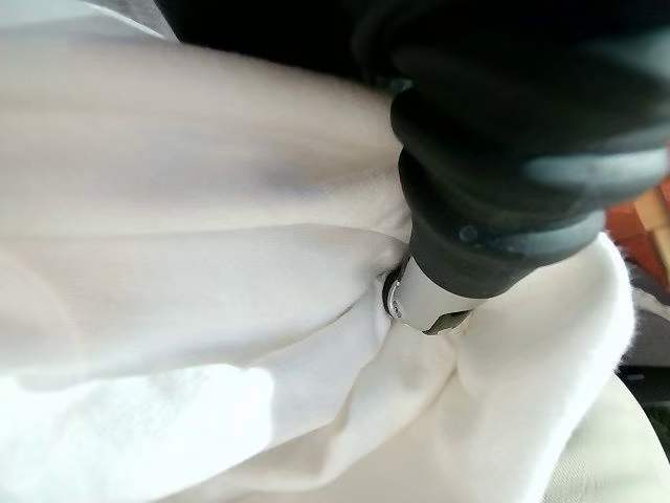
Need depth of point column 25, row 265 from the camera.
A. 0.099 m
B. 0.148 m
A.
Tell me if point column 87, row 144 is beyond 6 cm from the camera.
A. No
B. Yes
B.
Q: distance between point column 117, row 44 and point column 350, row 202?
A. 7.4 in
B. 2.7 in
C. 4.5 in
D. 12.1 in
B.
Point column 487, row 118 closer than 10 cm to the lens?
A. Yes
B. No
A.
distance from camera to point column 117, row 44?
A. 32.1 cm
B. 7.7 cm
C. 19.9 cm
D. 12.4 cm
B.
